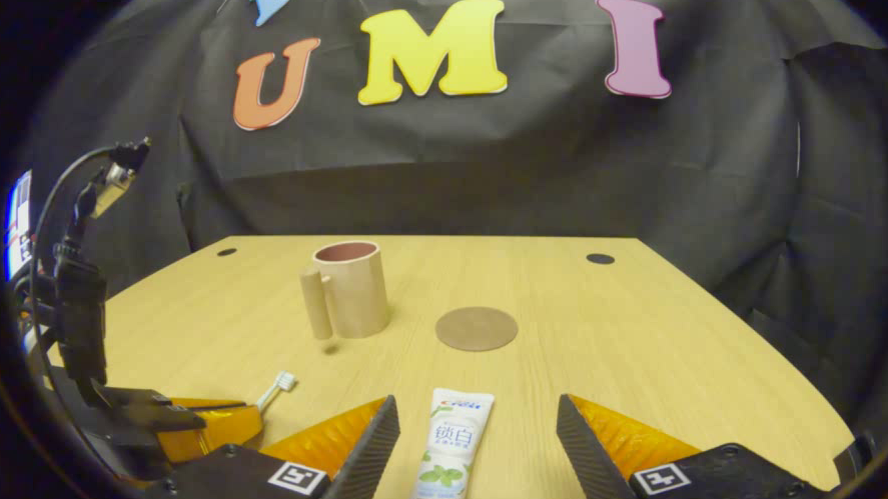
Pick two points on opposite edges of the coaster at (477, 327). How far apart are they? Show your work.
Actual size ≈ 8.8 cm
Opposite edges: (435, 329), (518, 329)
Apparent size = 518 − 435 = 83 px
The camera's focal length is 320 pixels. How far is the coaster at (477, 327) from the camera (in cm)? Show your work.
Depth = focal length × actual size ÷ apparent size = 320 × 8.8 ÷ 83 = 33.9 cm
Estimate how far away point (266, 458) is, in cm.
6.4
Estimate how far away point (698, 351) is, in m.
0.266
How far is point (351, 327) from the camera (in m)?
0.309
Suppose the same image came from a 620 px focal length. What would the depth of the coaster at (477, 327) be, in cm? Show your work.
Depth = focal length × actual size ÷ apparent size = 620 × 8.8 ÷ 83 = 65.7 cm
